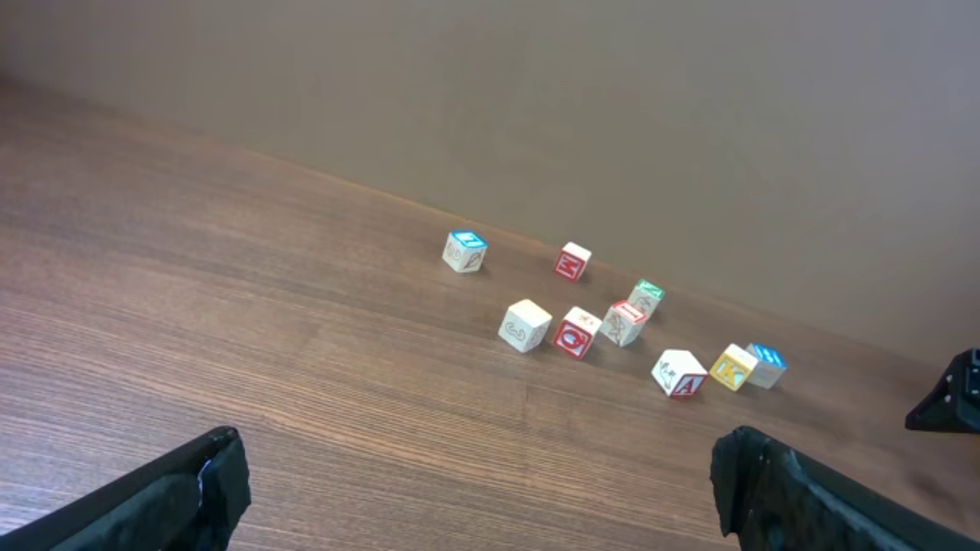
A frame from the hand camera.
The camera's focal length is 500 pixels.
If a laser pointer held at the yellow-faced cube at (x=732, y=368) put its dot on the shell-and-W cube at (x=464, y=251), in which direction across the image was it shining, right or left?
Left.
Cutting the photo along a vertical line between the shell-and-W cube at (x=464, y=251) and the yellow-faced cube at (x=732, y=368), which half, right or left, would the shell-and-W cube at (x=464, y=251) end up in?
Left.
